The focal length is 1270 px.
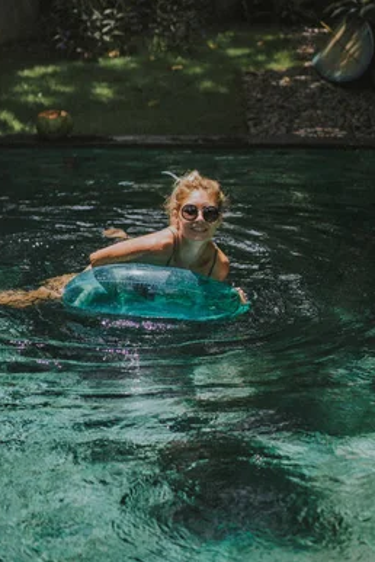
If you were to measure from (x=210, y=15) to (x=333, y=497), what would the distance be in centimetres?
1485

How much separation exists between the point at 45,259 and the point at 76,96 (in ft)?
18.2

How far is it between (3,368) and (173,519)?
165 cm

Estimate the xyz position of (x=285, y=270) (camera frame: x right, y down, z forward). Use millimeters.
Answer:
(542, -56, 6993)

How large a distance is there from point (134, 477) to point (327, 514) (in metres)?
0.69

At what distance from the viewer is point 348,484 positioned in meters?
4.31

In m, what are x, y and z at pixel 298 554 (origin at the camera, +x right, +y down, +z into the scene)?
(0.33, 0.82, 3.82)

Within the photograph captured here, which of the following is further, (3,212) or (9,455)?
(3,212)

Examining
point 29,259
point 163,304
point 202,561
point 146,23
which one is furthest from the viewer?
point 146,23

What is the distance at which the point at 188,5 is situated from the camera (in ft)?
54.6

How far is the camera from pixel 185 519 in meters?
4.02

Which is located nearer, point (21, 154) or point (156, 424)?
point (156, 424)

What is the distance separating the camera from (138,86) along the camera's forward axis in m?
12.9

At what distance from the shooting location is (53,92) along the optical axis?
41.3 feet

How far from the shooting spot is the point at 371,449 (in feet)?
15.1

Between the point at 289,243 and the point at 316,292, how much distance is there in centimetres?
105

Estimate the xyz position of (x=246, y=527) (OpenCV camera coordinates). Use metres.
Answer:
(0.18, 0.77, 3.96)

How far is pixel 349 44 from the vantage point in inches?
540

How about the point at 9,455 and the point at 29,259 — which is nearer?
the point at 9,455

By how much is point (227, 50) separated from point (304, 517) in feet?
38.5

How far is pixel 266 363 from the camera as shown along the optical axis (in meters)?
5.49

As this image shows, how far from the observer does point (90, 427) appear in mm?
4785

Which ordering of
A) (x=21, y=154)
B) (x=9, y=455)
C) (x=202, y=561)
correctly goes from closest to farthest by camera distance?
(x=202, y=561) → (x=9, y=455) → (x=21, y=154)
